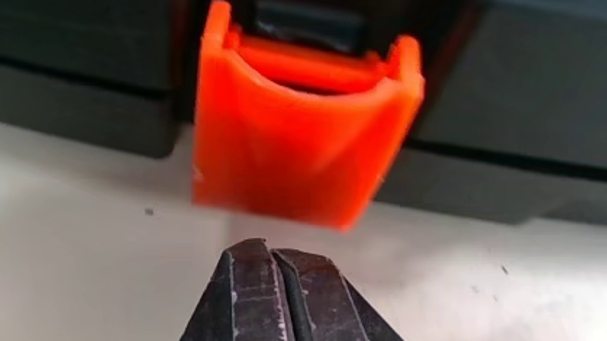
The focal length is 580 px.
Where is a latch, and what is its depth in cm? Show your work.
Location: (302, 132)
Edges: (197, 98), (403, 138)
Apparent span = √((403 − 197)² + (138 − 98)²) = 210 px
Actual span ≈ 2.9 cm
Depth = focal length × actual span ÷ apparent span = 580 × 2.9 ÷ 210 = 8.0 cm
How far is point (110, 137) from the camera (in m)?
0.11
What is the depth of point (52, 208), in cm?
11.4
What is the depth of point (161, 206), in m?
0.12
